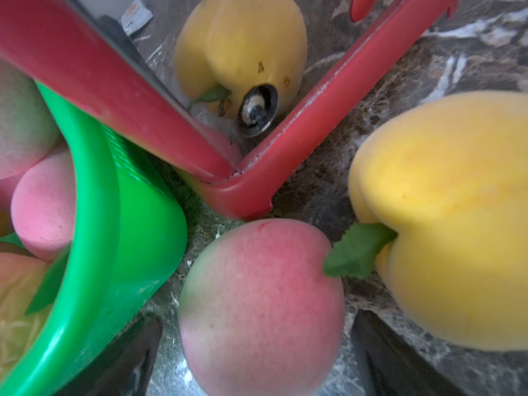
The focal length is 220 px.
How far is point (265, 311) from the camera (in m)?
0.080
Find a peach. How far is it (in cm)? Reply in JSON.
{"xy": [262, 307], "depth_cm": 8.0}
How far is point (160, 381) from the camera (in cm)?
16.5
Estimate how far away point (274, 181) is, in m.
0.112
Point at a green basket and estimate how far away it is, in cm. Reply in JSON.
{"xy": [130, 228], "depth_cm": 10.9}
